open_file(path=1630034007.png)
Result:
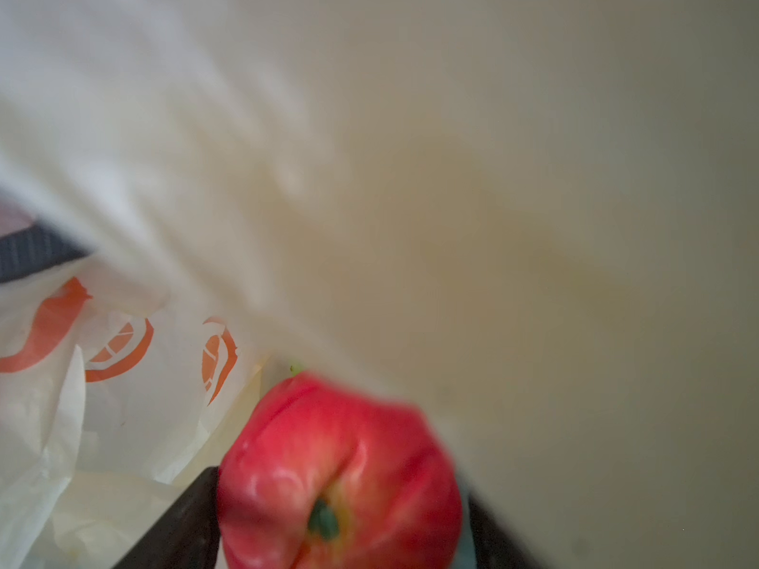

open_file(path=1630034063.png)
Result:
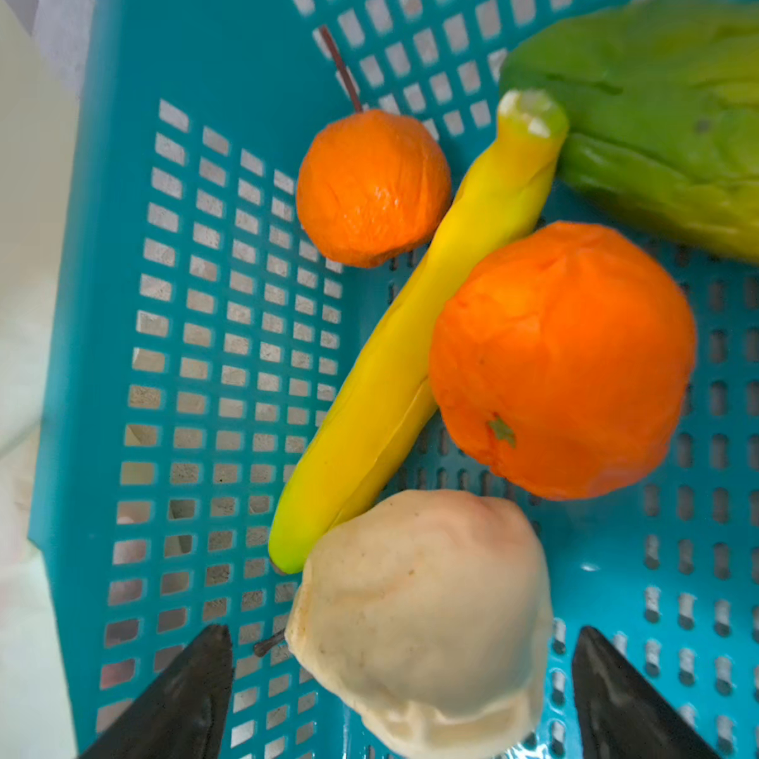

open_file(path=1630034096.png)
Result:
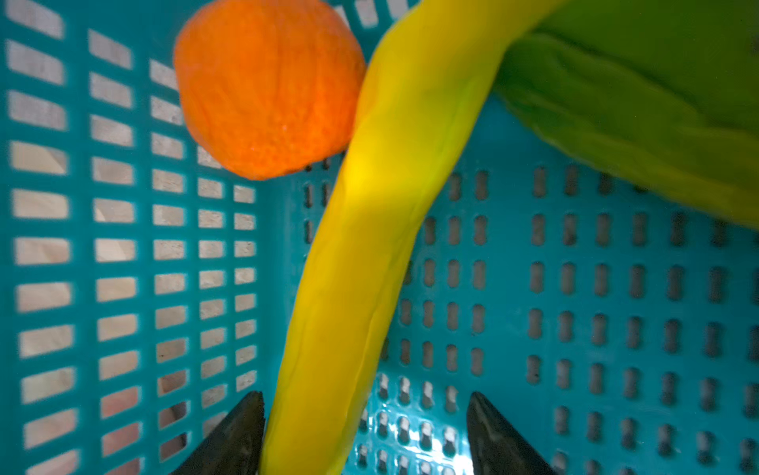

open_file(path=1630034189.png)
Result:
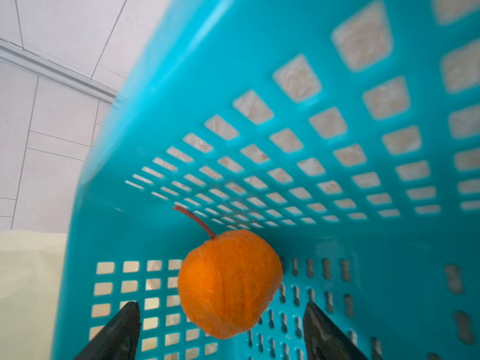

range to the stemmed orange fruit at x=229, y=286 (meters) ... 0.102
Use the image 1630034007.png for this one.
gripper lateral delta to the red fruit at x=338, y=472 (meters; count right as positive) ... -0.002
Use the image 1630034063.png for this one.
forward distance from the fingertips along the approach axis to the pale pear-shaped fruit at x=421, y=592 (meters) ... 0.014
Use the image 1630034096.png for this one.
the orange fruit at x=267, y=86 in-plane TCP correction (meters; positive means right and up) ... -0.026, 0.092
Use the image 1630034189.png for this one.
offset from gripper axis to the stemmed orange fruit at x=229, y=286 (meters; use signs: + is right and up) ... 0.005, 0.004
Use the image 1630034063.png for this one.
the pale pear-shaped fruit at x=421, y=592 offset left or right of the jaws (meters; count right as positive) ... 0.005
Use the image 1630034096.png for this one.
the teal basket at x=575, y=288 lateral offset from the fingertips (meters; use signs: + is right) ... 0.073
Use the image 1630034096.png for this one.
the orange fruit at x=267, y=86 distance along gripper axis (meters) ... 0.021
